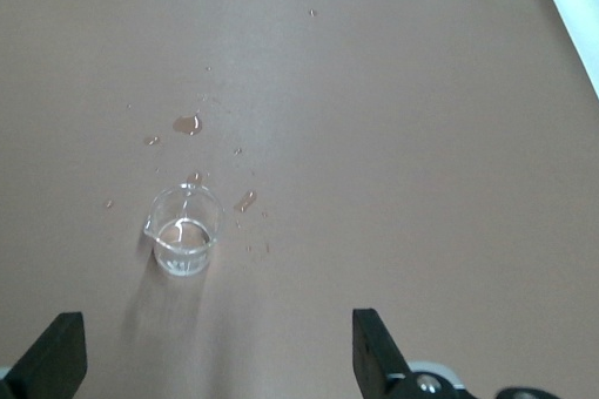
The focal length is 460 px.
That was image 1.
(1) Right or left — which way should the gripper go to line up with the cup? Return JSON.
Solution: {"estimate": "left"}
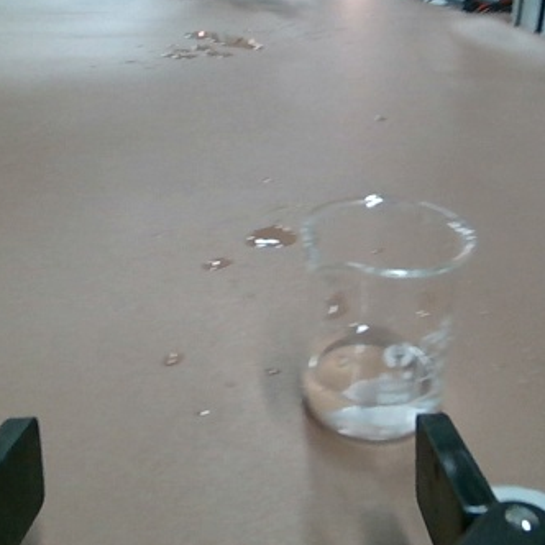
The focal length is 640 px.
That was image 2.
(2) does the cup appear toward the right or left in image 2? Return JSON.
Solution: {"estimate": "right"}
